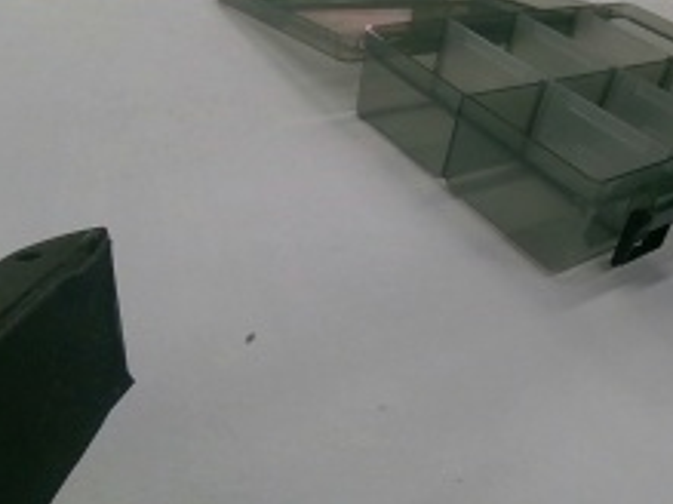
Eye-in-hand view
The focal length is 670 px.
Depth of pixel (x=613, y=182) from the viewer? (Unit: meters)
Around 0.213 m.
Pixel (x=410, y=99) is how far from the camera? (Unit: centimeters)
Around 27.2 cm.
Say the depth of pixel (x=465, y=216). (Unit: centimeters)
Around 25.9 cm.
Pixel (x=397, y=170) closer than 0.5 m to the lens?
Yes.
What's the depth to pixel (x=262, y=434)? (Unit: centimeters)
Around 17.3 cm.
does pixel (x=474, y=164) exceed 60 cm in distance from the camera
No.
